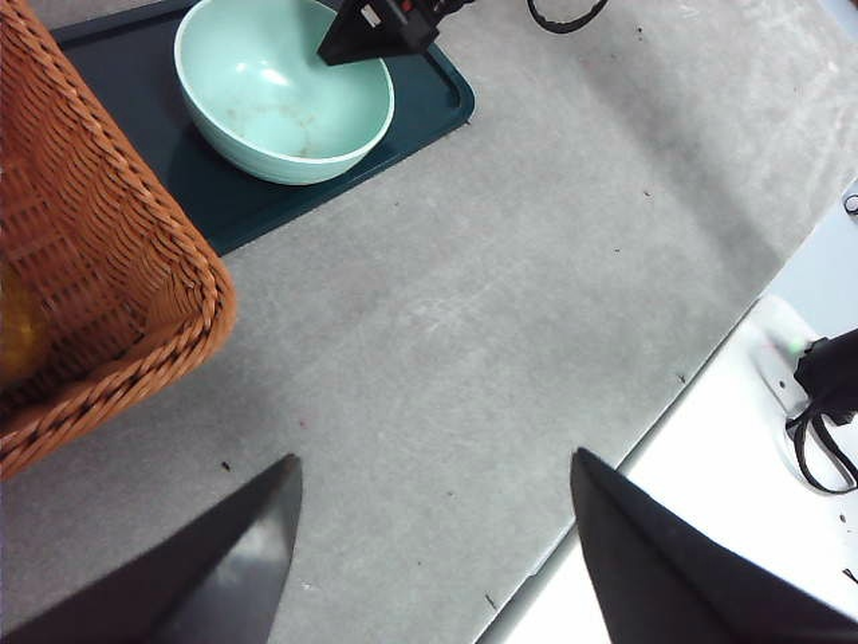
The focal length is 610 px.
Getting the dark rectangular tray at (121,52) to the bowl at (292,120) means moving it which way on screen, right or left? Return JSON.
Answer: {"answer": "right"}
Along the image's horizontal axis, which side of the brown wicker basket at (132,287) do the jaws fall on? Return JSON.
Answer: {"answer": "right"}
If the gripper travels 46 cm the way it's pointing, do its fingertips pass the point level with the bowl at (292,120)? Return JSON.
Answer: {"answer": true}
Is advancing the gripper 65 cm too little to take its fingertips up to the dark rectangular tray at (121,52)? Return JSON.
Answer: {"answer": false}
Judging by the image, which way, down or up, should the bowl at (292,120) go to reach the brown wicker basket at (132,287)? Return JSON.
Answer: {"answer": "down"}
